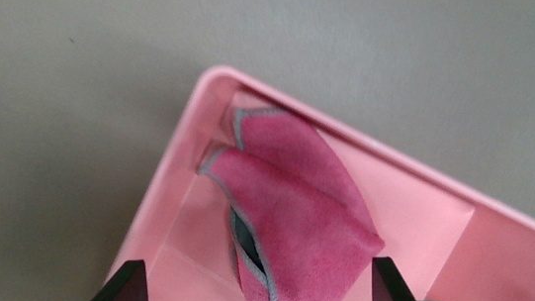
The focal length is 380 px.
Q1. what's the forward distance to the cloth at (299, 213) from the fingertips along the gripper's axis
No need to be exact.
A1. 118mm

Q2. Where is the cloth left-right relative to the gripper fingers, and how far? No need to be exact.
A2. right: 21mm

